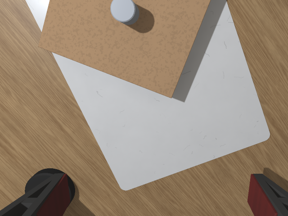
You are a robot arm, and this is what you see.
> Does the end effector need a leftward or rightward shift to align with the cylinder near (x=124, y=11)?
Pretty sure it's left.
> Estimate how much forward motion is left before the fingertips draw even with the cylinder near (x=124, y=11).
About 0.246 metres, forward only.
